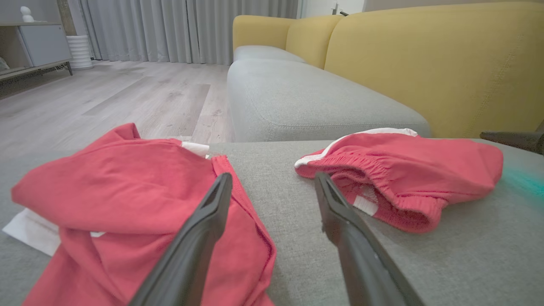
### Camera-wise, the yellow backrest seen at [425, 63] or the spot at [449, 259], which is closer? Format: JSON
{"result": "spot at [449, 259]"}

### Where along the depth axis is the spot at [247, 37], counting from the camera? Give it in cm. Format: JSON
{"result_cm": 243.4}

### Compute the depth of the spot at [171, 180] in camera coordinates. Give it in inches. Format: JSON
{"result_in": 6.2}

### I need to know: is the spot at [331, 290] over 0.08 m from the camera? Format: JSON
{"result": true}

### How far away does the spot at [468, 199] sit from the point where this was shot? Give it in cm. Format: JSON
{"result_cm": 17.2}

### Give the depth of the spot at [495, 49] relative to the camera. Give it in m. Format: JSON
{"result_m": 0.500}

